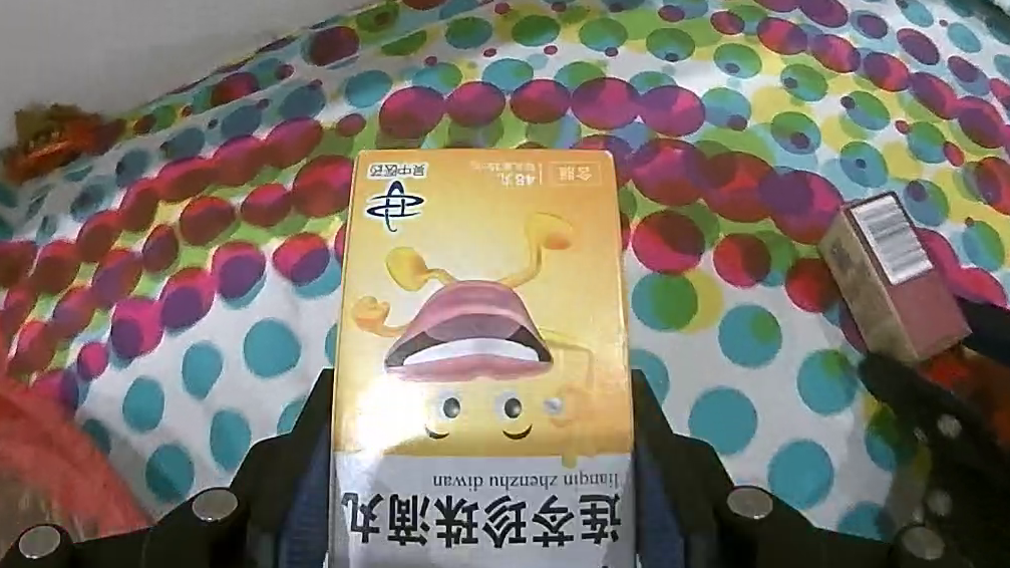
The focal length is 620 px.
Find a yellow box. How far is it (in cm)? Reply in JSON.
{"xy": [482, 354], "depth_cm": 9.8}
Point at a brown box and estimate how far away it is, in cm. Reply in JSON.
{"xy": [906, 314], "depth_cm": 17.0}
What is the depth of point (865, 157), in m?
0.238
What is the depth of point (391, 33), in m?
0.317
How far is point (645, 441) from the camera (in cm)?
9.1
